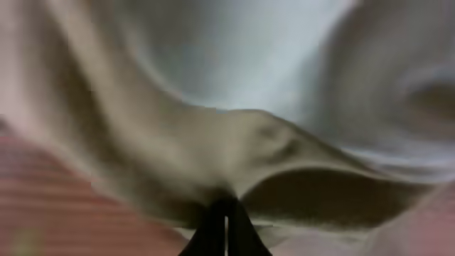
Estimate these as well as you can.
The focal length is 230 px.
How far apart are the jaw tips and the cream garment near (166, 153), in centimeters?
3.8 cm
